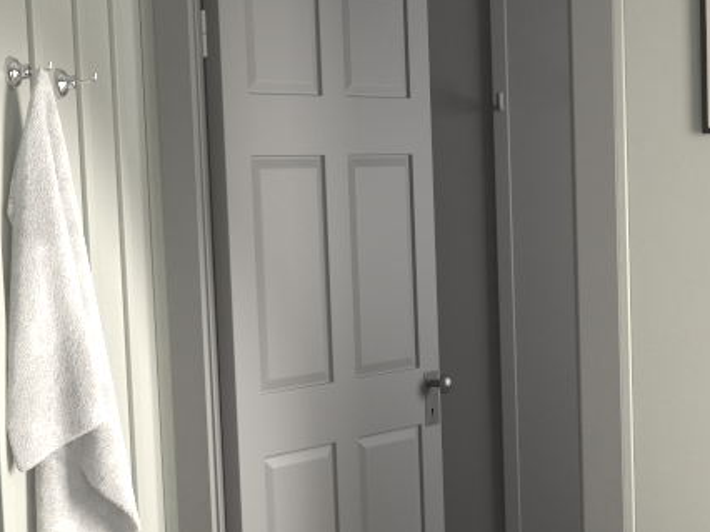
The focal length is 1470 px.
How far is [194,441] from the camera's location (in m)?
3.45

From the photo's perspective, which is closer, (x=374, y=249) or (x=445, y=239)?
(x=374, y=249)

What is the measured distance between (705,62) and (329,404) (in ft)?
3.95

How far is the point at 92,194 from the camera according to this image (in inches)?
118

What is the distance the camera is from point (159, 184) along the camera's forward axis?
345 cm

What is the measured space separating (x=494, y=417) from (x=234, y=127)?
1.59 meters

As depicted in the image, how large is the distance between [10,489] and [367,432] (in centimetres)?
151

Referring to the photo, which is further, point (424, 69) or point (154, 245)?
point (424, 69)

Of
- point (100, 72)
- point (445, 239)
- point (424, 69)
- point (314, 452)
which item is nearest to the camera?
point (100, 72)

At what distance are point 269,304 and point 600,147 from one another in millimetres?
851

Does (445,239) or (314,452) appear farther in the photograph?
(445,239)

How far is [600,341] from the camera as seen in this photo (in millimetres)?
3307

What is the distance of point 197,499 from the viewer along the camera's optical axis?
11.3ft

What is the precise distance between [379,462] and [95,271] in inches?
47.4

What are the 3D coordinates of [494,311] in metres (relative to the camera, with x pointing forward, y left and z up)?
(4.67, -0.42, -0.14)

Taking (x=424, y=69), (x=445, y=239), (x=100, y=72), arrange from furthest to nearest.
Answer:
(x=445, y=239) → (x=424, y=69) → (x=100, y=72)

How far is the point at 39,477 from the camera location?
2598mm

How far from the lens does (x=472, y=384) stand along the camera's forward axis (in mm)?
4687

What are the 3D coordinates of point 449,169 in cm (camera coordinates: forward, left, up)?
(467, -28, 29)

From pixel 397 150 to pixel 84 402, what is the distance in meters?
1.64

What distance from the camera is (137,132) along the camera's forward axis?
3386mm

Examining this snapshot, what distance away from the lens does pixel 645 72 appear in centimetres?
329

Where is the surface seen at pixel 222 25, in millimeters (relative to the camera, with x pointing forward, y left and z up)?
(3469, 309, 559)
